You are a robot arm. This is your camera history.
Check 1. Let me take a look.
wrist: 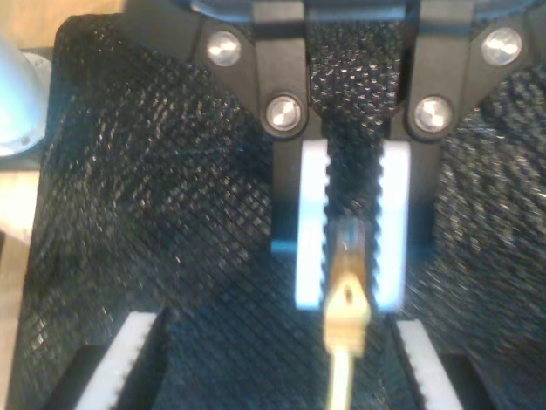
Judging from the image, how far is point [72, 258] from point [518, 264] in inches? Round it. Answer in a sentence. Measured in 3D, the distance from point [72, 258] to point [518, 264] is 14 inches.
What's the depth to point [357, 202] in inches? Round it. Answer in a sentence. In this image, the depth of point [357, 202] is roughly 17 inches.
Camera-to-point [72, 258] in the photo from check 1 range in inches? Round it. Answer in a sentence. The distance from the camera to point [72, 258] in the photo from check 1 is 18 inches.
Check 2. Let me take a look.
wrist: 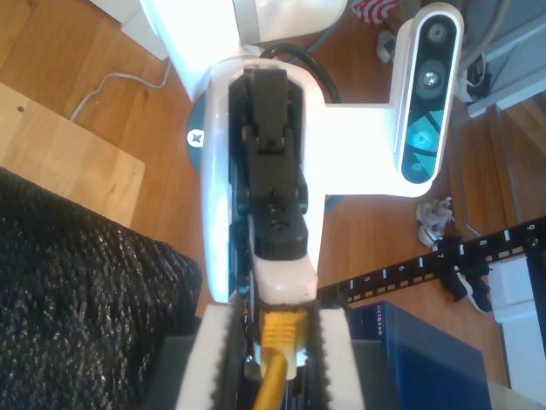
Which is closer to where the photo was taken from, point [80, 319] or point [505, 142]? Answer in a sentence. Out of point [80, 319] and point [505, 142], closest to the camera is point [80, 319].
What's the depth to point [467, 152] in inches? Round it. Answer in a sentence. The z-distance from the camera to point [467, 152] is 128 inches.
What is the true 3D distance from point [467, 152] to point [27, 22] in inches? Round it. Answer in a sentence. distance from point [467, 152] to point [27, 22] is roughly 100 inches
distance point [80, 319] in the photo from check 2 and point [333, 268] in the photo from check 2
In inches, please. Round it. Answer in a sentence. The segment joining point [80, 319] in the photo from check 2 and point [333, 268] in the photo from check 2 has a length of 69 inches.
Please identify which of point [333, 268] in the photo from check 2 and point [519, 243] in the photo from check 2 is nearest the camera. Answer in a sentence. Of point [333, 268] in the photo from check 2 and point [519, 243] in the photo from check 2, the shallower in depth is point [519, 243] in the photo from check 2.
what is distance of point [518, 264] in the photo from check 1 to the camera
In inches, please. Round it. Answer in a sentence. The z-distance from the camera to point [518, 264] in the photo from check 1 is 16 inches.
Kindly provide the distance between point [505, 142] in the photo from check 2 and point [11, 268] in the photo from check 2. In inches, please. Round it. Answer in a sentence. The direct distance between point [505, 142] in the photo from check 2 and point [11, 268] in the photo from check 2 works out to 136 inches.
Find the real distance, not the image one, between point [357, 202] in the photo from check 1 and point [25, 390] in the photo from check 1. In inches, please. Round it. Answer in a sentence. Going straight from point [357, 202] in the photo from check 1 to point [25, 390] in the photo from check 1 covers 12 inches.
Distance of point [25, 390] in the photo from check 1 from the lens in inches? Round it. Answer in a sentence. From where the picture was taken, point [25, 390] in the photo from check 1 is about 17 inches away.
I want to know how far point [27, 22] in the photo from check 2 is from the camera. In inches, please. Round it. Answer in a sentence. The z-distance from the camera to point [27, 22] in the photo from check 2 is 62 inches.
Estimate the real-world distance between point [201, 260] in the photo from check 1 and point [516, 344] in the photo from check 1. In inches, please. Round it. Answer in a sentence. In the real scene, point [201, 260] in the photo from check 1 and point [516, 344] in the photo from check 1 are separated by 10 inches, point to point.
